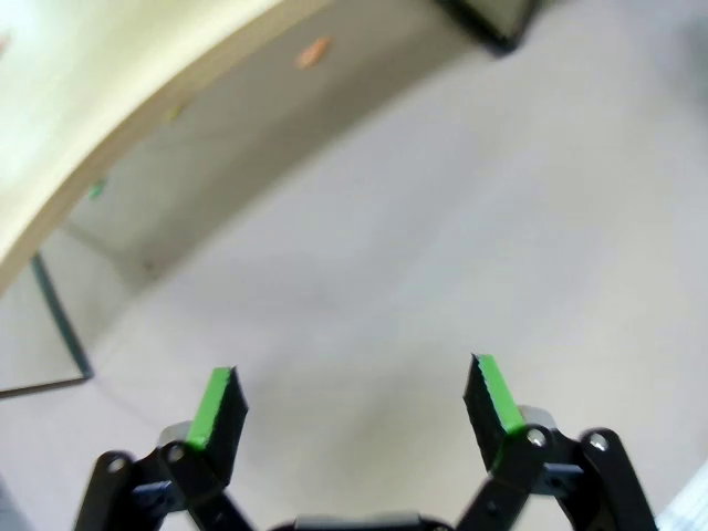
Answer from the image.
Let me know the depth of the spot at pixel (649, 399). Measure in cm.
It's 24.0 cm away.
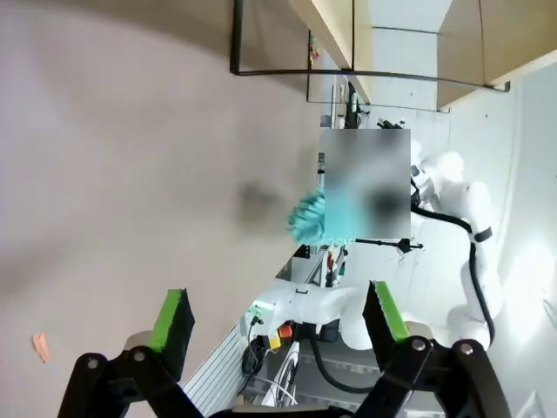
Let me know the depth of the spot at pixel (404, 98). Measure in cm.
It's 308.9 cm away.
